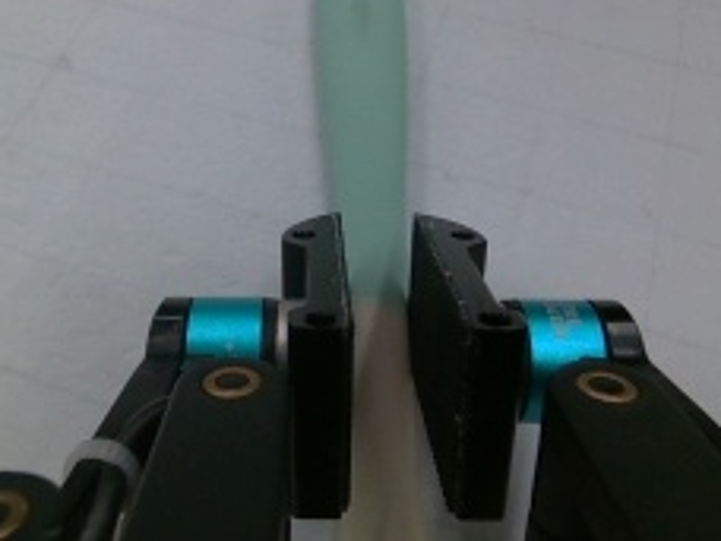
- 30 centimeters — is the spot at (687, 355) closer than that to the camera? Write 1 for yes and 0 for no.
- 1
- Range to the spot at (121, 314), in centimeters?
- Roughly 11.2 centimeters.
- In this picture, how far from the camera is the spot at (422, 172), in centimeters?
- Roughly 12.6 centimeters.
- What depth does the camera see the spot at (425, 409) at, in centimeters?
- Roughly 9.2 centimeters.
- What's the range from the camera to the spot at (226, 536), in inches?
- Roughly 2.0 inches.
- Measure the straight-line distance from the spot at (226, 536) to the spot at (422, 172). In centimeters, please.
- Roughly 8.7 centimeters.
